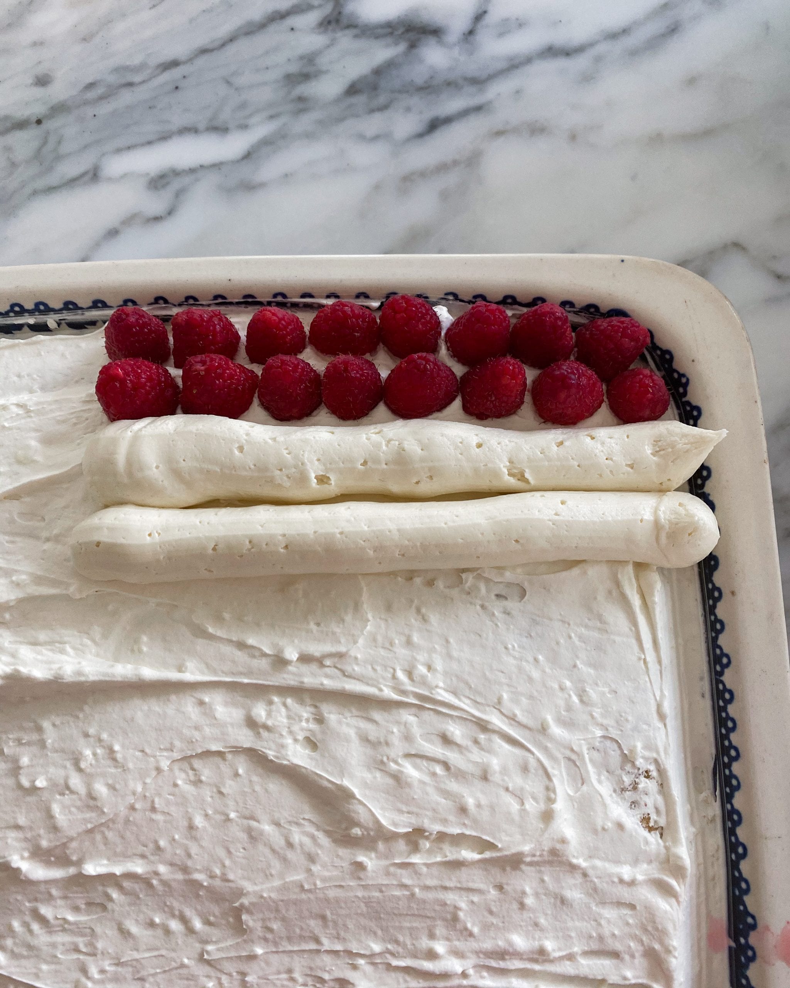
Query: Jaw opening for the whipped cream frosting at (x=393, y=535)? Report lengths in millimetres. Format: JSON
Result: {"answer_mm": 17}
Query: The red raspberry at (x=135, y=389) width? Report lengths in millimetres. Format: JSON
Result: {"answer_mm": 22}
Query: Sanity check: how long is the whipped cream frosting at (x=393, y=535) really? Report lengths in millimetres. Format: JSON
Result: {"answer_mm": 166}
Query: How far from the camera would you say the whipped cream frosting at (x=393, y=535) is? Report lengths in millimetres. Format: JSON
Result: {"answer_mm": 219}
